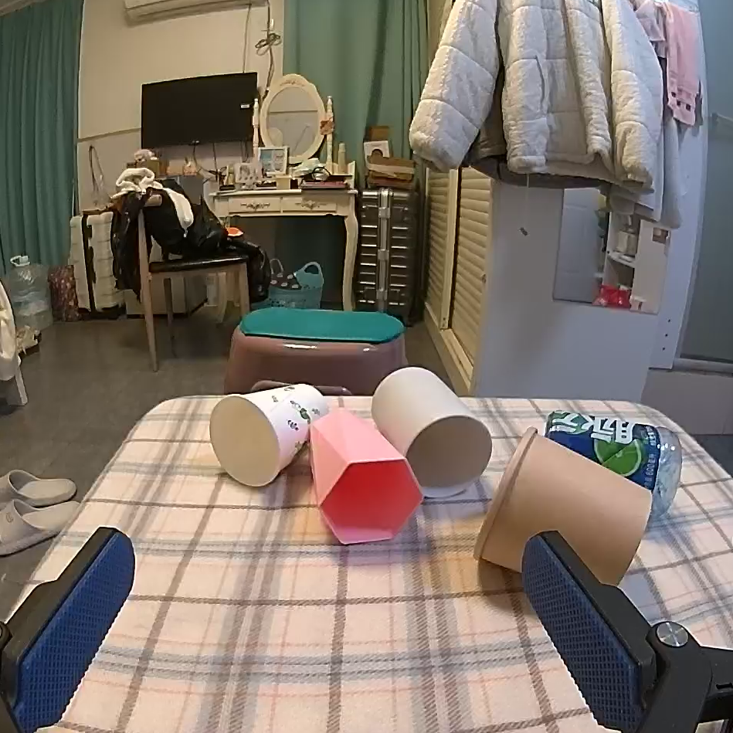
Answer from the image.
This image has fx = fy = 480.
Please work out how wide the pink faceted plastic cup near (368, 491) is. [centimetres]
5.8
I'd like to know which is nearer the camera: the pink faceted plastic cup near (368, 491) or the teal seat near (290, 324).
pink faceted plastic cup
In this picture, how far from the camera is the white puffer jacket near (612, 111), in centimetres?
81.8
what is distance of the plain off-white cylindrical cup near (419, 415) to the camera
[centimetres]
33.4
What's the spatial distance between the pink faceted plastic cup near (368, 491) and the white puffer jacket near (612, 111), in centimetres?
111.2
